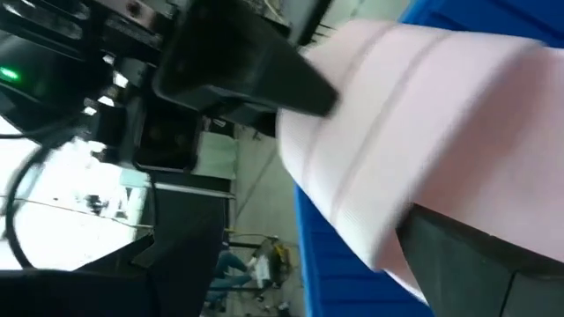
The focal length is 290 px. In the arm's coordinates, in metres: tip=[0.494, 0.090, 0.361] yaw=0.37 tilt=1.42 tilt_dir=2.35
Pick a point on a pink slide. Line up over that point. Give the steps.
Pink slide: pixel (439, 137)
Where the gripper would land: (329, 215)
Offset right in the image ≈ 0.049 m
Offset up in the image ≈ -0.003 m
Image right, in the arm's axes = (cos(yaw), sin(yaw)) = (cos(0.37), sin(0.37)) = (0.932, 0.362)
Image up, in the arm's axes = (-sin(yaw), cos(yaw)) = (-0.362, 0.932)
Move = offset right × image right + offset up × image up = 0.049 × (0.932, 0.362) + (-0.003) × (-0.362, 0.932) = (0.047, 0.015) m
New position = tip + move = (0.494, 0.090) + (0.047, 0.015) = (0.541, 0.105) m
Distance to move = √(0.047² + 0.015²) = 0.049 m
Lined up before moving (within 0.02 m)? 0.049 ≥ 0.02, so no
